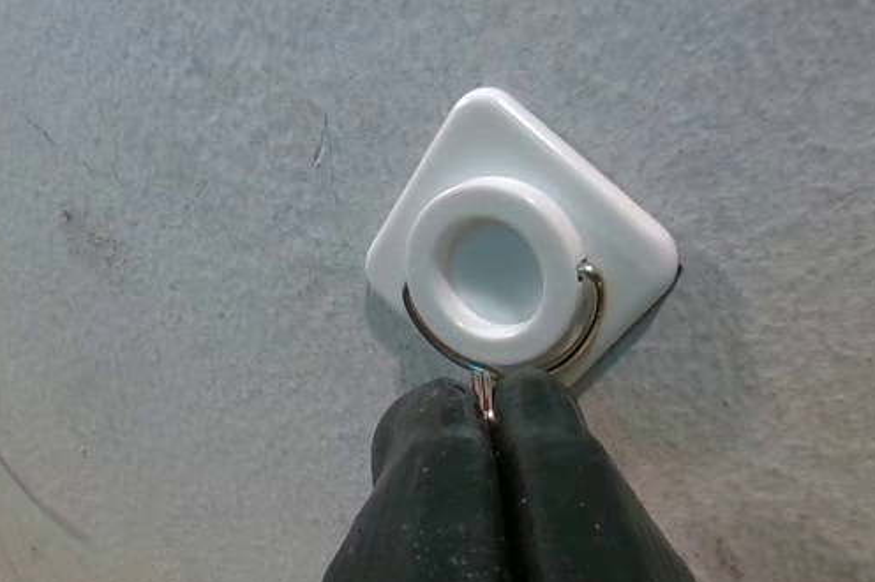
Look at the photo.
Give me the depth of the white diamond-shaped hook mount at x=494, y=231.
Options: 18.4 inches | 8.8 inches | 38.7 inches | 4.2 inches
Answer:
4.2 inches
Give your best guess for how wide the white diamond-shaped hook mount at x=494, y=231 is.
Options: 0.4 inches | 0.2 inches | 0.8 inches | 1.6 inches
Answer:
1.6 inches
